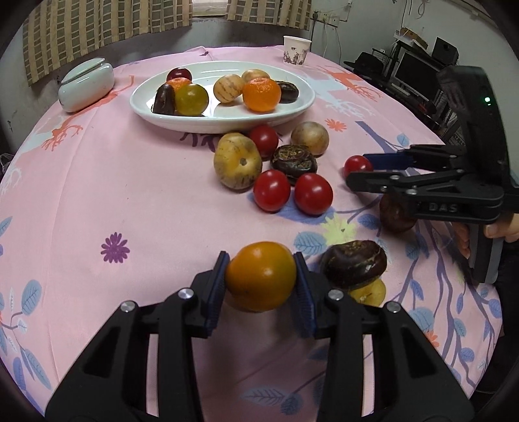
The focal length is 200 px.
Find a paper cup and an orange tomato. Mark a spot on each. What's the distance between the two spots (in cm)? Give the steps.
Paper cup: at (296, 50), depth ≈ 37.7 cm
Orange tomato: at (260, 274), depth ≈ 9.1 cm
Gap across the image ≈ 42.7 cm
Depth gap = 37.7 - 9.1 = 28.6 cm
Distance = sqrt(gap across the image^2 + depth gap^2) = sqrt(42.7^2 + 28.6^2) = 51.4 cm
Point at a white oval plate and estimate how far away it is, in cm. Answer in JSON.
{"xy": [224, 122], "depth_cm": 16.1}
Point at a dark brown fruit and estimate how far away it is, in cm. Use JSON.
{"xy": [355, 263], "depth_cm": 9.8}
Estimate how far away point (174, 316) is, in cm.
6.2
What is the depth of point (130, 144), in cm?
18.2
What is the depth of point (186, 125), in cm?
16.2
